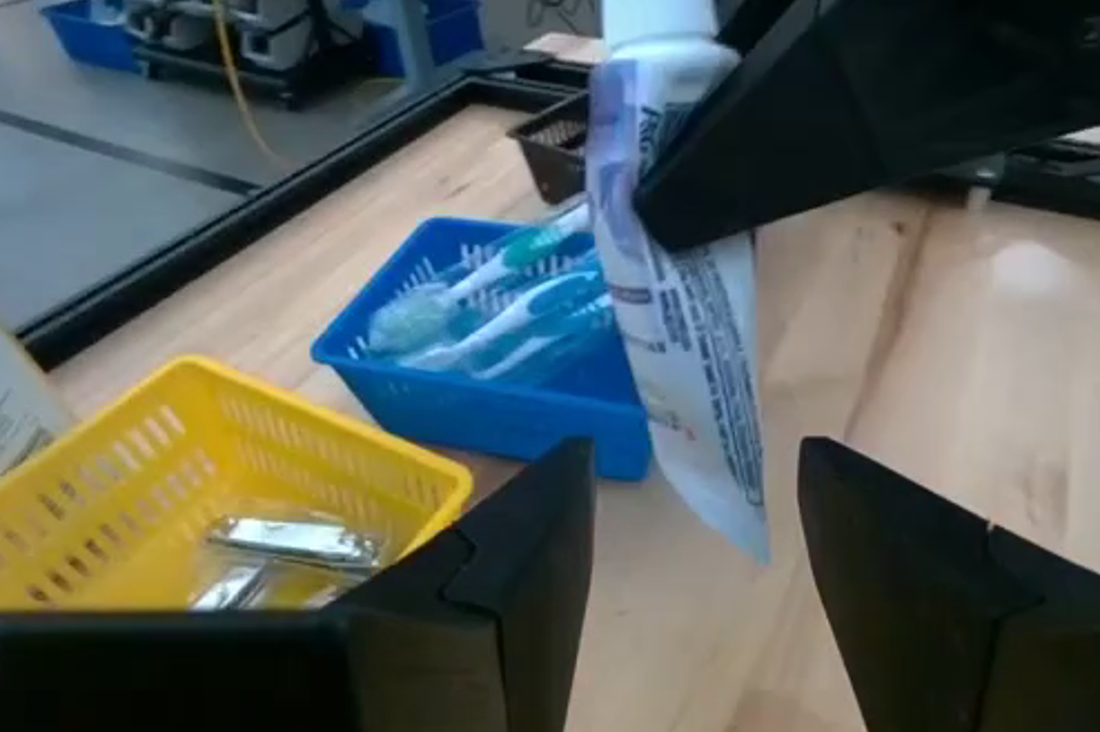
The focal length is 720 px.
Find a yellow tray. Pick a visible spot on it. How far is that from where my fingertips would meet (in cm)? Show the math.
Where the fingertips would meet: at (703, 475), depth ≈ 11.0 cm
Yellow tray: at (79, 535), depth ≈ 27.0 cm
Ahead = object depth - fingertip depth = 27.0 - 11.0 = 16.0 cm
Right of the fingertips ≈ -22.1 cm
Down from the fingertips ≈ 5.1 cm
Distance = sqrt(ahead^2 + right^2 + down^2) = sqrt(16.0^2 + (-22.1)^2 + 5.1^2) = 27.8 cm
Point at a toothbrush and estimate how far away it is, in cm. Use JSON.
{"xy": [410, 321], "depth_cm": 31.5}
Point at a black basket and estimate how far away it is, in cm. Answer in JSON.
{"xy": [548, 134], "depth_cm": 47.8}
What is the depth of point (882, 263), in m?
0.432
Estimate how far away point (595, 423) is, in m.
0.282
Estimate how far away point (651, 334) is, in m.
0.120
